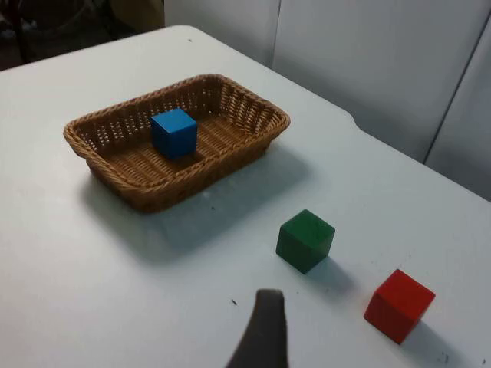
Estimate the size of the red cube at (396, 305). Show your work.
Real span ≈ 6.6 cm
Endpoints: (380, 330), (414, 280)
Span in pixels = √((414 − 380)² + (330 − 280)²) = 60 px
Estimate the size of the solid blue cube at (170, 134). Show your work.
Real span ≈ 7.5 cm
Endpoints: (151, 140), (196, 127)
Span in pixels = √((196 − 151)² + (140 − 127)²) = 47 px
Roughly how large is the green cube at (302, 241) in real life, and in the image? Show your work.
Real span ≈ 6.7 cm
Endpoints: (288, 262), (320, 218)
Span in pixels = √((320 − 288)² + (262 − 218)²) = 54 px
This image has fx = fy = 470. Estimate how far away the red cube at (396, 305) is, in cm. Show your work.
Depth = focal length × real span ÷ span in pixels = 470 × 6.6 ÷ 60 = 51.7 cm
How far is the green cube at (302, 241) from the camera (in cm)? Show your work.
Depth = focal length × real span ÷ span in pixels = 470 × 6.7 ÷ 54 = 58.3 cm
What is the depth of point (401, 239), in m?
0.641
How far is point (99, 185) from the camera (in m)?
0.662
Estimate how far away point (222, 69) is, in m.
0.955
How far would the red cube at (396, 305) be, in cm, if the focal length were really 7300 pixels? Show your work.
Depth = focal length × real span ÷ span in pixels = 7300 × 6.6 ÷ 60 = 803.0 cm
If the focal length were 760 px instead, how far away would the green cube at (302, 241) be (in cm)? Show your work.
Depth = focal length × real span ÷ span in pixels = 760 × 6.7 ÷ 54 = 94.3 cm
